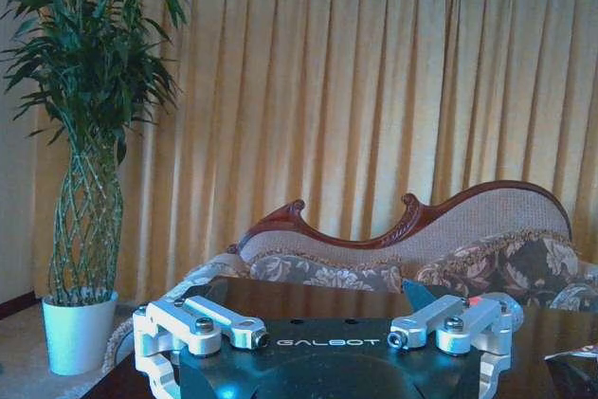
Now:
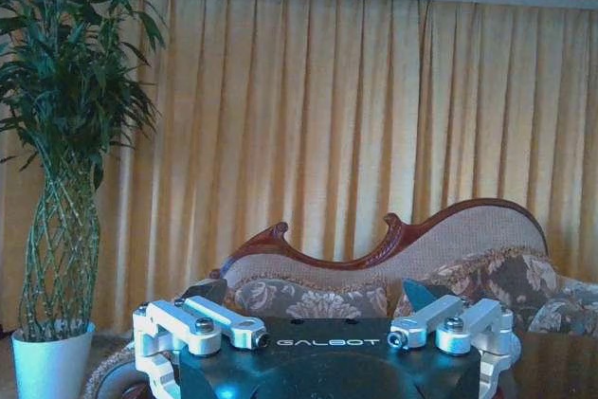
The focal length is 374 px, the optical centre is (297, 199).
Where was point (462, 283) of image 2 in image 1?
[478, 265]
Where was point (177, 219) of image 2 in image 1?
[197, 196]
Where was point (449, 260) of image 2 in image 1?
[467, 241]
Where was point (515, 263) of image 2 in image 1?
[534, 247]
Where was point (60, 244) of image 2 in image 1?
[85, 216]
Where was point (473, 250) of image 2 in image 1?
[492, 233]
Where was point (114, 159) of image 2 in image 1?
[136, 135]
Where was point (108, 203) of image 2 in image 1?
[131, 178]
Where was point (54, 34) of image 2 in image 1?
[79, 10]
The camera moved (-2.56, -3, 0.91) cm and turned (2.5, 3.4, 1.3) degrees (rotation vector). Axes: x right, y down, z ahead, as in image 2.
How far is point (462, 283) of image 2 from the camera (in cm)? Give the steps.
In image 1: (478, 265)
Lens distortion: small
Corrected for the turn = (478, 265) rotated by (-2.5, -3.4, -1.3) degrees = (454, 276)
Shift in x = 454 - 462 = -8 px, too small to triangulate
Depth by eye ≈ 161.6 cm
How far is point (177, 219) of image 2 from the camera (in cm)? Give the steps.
In image 1: (197, 196)
Lens distortion: small
Corrected for the turn = (197, 196) rotated by (-2.5, -3.4, -1.3) degrees = (173, 215)
Shift in x = 173 - 177 = -4 px, too small to triangulate
Depth by eye ≈ 243.0 cm
